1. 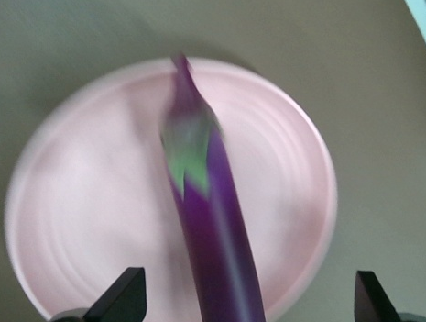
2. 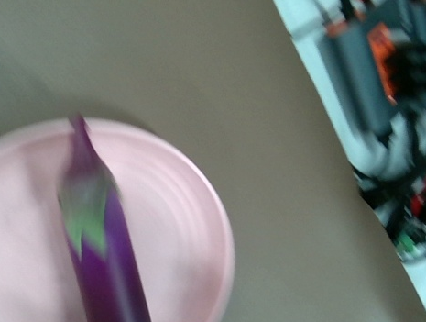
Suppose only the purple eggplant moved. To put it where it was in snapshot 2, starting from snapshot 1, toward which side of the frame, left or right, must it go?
left
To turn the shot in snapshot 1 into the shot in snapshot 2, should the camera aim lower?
no
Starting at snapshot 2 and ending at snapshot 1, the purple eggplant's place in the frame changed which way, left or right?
right
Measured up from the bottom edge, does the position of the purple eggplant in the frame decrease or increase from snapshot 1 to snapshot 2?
decrease
